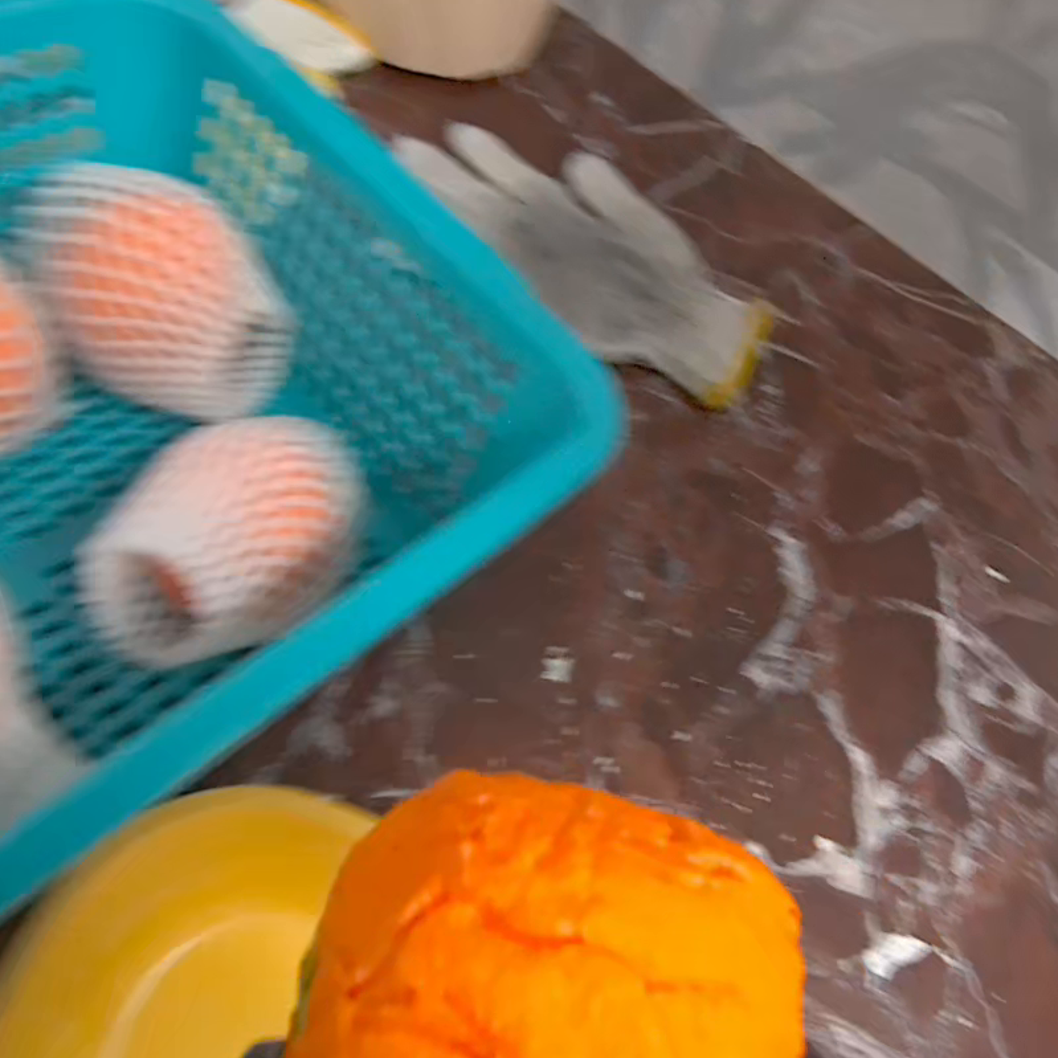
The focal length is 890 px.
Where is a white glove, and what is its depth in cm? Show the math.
Position in the image: (615, 269)
Edges: (454, 125), (743, 386)
Size in the image = √((743 - 454)² + (386 - 125)²) = 389 px
Real size ≈ 22.2 cm
Distance from the camera = focal length × real size / size in the image = 890 × 22.2 / 389 = 50.8 cm
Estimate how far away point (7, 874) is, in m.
0.173
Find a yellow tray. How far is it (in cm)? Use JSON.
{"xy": [138, 987], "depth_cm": 25.4}
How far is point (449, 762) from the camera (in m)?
0.322
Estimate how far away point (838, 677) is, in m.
0.387
